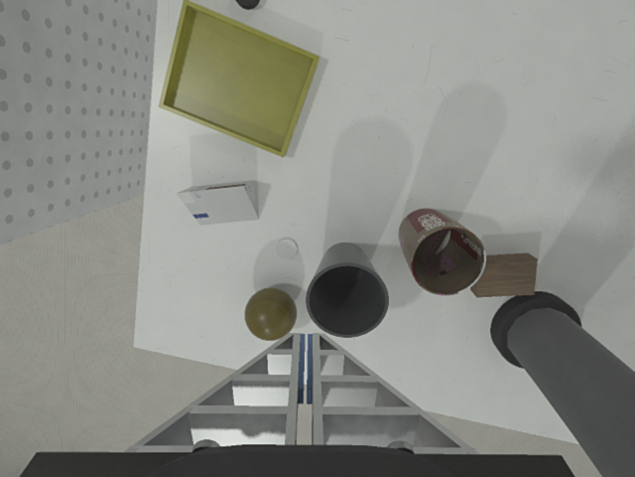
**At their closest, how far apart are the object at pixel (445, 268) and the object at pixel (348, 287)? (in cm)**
2.5 centimetres

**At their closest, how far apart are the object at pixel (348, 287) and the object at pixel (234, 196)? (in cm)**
8.0 centimetres

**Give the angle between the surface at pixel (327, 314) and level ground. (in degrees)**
83°

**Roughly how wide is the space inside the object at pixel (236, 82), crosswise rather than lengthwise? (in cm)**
8.9 centimetres

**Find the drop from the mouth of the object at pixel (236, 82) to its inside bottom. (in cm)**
1.2 centimetres

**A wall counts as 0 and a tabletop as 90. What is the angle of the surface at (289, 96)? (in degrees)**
90°

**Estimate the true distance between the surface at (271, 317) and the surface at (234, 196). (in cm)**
12.6 centimetres

